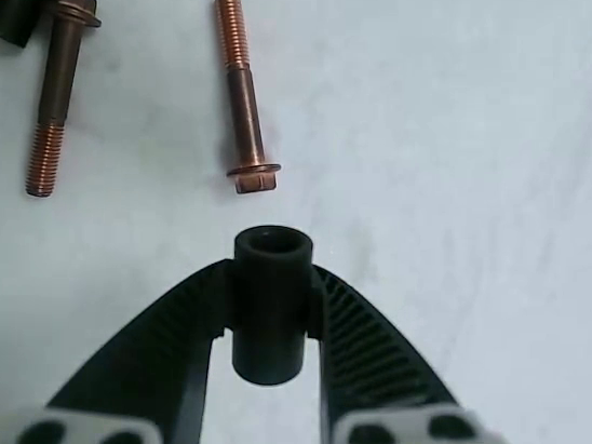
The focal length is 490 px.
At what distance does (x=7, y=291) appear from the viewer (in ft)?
0.610

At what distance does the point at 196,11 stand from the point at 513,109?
0.131 metres

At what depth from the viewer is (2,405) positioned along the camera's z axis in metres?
0.190

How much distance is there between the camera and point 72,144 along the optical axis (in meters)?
0.183

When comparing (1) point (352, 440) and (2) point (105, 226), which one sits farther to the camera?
(2) point (105, 226)

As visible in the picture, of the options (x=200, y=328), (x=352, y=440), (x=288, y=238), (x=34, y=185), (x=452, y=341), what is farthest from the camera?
(x=452, y=341)

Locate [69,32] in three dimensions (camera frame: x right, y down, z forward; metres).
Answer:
(-0.080, -0.067, 0.170)

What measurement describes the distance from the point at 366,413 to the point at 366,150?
0.425 ft

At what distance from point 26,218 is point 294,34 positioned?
12.4cm

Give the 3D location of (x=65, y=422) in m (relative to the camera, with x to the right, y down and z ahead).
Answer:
(-0.035, 0.031, 0.075)

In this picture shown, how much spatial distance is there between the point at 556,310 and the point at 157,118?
0.597 feet

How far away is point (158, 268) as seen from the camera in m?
0.191

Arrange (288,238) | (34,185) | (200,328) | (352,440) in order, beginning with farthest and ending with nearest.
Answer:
(34,185)
(288,238)
(200,328)
(352,440)

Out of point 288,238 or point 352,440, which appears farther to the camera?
point 288,238

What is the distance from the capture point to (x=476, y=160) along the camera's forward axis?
0.653 ft

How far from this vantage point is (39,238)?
7.30 inches

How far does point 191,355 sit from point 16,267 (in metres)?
0.125

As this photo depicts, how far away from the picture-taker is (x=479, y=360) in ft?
0.684

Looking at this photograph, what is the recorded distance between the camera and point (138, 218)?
0.188 meters

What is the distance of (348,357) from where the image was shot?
97 millimetres

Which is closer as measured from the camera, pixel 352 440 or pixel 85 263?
pixel 352 440

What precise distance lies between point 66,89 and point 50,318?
87mm

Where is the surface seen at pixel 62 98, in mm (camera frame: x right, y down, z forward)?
(-85, -45, 175)
